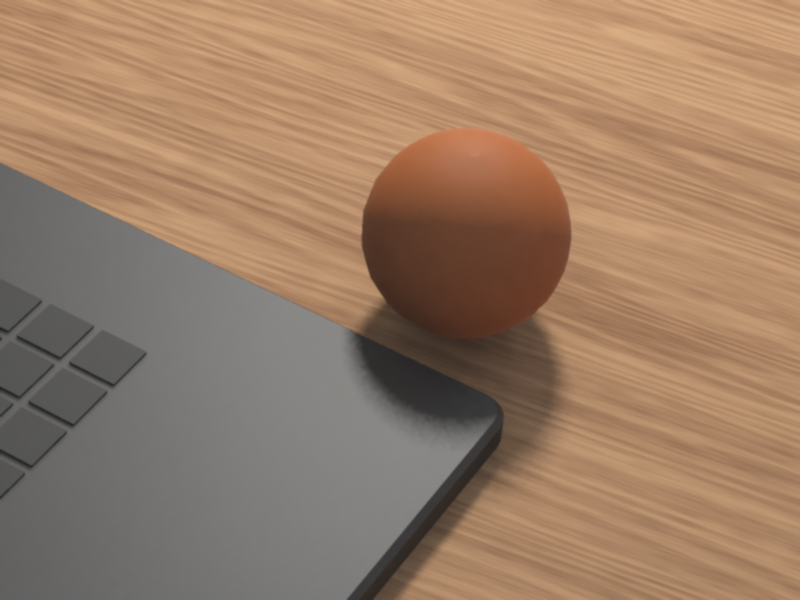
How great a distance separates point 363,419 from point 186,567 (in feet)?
0.242

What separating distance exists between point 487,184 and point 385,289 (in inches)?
1.78

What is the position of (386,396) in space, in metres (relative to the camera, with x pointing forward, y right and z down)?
(0.698, -0.004, 0.028)

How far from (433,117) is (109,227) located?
126 mm

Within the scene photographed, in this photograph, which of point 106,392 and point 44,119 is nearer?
point 106,392

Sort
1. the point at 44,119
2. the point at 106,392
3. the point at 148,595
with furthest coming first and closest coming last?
the point at 44,119
the point at 106,392
the point at 148,595

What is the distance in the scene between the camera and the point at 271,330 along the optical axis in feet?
2.345

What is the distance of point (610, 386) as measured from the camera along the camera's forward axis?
0.723 metres

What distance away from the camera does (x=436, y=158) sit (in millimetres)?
700

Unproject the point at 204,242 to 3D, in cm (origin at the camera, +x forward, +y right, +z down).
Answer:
(75.8, -6.1, -1.8)

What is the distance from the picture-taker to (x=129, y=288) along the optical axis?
0.724 meters

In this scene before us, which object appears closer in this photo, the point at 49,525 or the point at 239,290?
the point at 49,525

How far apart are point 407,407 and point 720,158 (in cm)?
16.8

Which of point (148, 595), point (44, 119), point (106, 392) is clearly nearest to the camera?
point (148, 595)

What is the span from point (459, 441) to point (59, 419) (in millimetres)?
113

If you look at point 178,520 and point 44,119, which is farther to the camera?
point 44,119

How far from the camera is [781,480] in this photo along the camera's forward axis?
2.296ft

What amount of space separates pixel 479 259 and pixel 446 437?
0.052 meters

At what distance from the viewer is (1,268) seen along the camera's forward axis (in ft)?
2.386

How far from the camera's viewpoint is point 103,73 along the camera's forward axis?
0.816 m

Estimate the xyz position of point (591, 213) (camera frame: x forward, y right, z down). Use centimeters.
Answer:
(77.9, 6.2, -2.8)

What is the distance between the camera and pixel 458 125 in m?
0.807

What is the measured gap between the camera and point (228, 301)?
0.723 m
